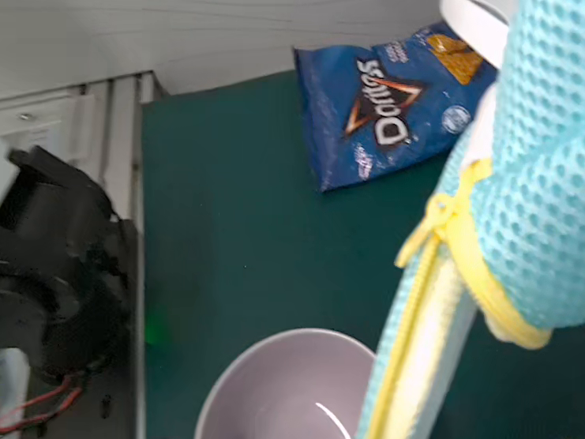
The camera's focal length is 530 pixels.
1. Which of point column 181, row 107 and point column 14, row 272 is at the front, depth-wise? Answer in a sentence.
When point column 181, row 107 and point column 14, row 272 are compared by distance to the camera, the closer is point column 14, row 272.
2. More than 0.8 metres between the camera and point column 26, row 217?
no
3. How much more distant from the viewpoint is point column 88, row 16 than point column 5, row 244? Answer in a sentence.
The depth offset of point column 88, row 16 relative to point column 5, row 244 is 0.284 metres.
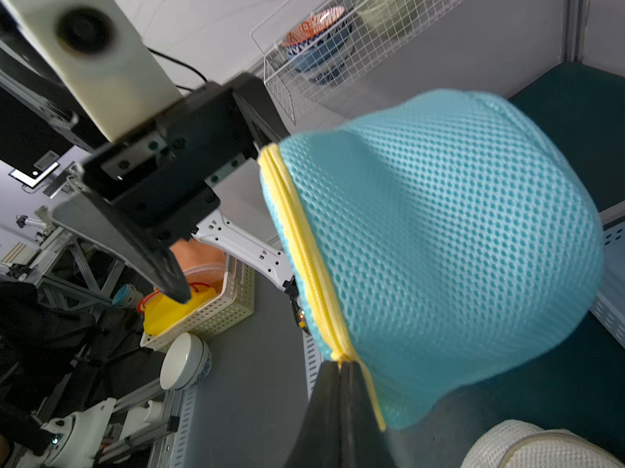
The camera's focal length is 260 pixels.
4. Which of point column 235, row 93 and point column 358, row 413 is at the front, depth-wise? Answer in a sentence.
When point column 235, row 93 and point column 358, row 413 are compared by distance to the camera, the closer is point column 358, row 413.
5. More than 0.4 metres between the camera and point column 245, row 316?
yes
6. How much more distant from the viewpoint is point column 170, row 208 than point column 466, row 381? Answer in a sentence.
The depth offset of point column 170, row 208 relative to point column 466, row 381 is 0.062 metres.
